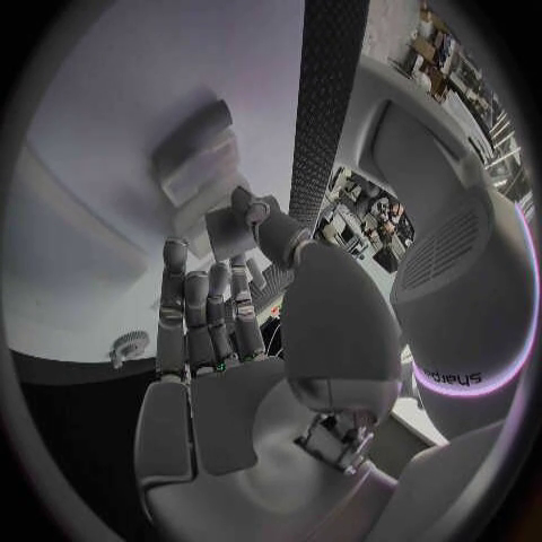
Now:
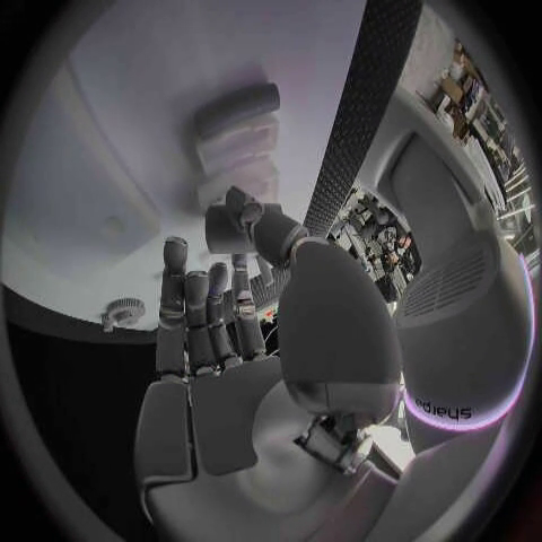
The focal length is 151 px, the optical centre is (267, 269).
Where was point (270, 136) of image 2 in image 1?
[232, 150]
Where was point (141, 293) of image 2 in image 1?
[143, 324]
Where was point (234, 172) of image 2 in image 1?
[203, 195]
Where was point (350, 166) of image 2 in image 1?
[325, 151]
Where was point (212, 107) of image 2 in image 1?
[168, 142]
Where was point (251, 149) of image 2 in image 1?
[214, 169]
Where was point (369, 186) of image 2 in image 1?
[351, 165]
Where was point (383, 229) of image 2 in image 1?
[375, 202]
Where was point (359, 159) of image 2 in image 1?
[334, 142]
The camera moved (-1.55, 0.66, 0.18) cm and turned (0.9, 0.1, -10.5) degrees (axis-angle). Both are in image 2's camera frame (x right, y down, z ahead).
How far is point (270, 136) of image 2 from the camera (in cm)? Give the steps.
In image 1: (232, 150)
Lens distortion: too large to triangulate
Estimated depth ≈ 9.1 cm
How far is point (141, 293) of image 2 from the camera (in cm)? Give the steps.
In image 1: (143, 324)
Lens distortion: too large to triangulate
Estimated depth ≈ 17.0 cm
